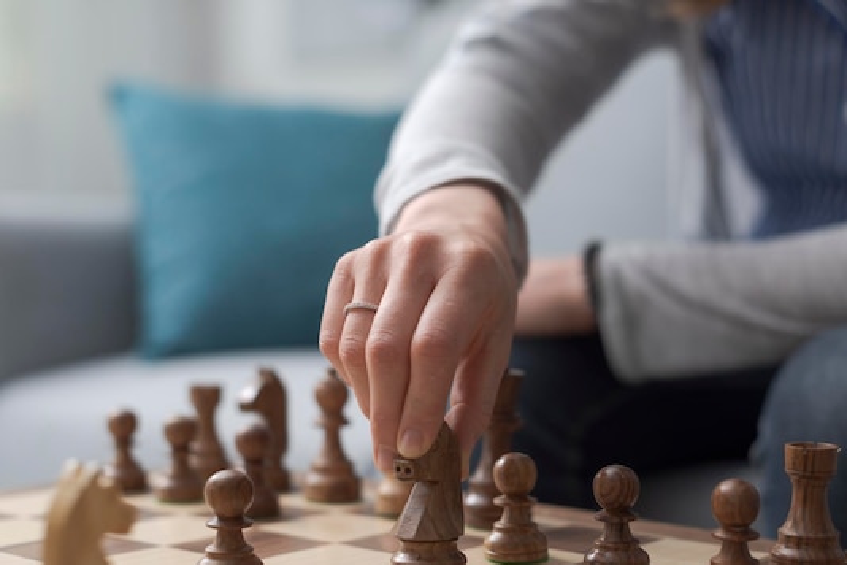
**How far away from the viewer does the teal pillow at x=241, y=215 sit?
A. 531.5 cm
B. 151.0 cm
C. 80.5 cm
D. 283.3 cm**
D

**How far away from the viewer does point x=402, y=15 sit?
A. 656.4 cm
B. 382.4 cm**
B

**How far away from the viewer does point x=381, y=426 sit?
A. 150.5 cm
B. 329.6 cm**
A

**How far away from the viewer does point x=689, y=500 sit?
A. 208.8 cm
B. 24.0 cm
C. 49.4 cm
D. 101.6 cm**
A

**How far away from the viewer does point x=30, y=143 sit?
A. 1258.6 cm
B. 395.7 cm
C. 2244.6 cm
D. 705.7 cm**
B

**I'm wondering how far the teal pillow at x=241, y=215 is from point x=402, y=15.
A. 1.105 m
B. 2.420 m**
A

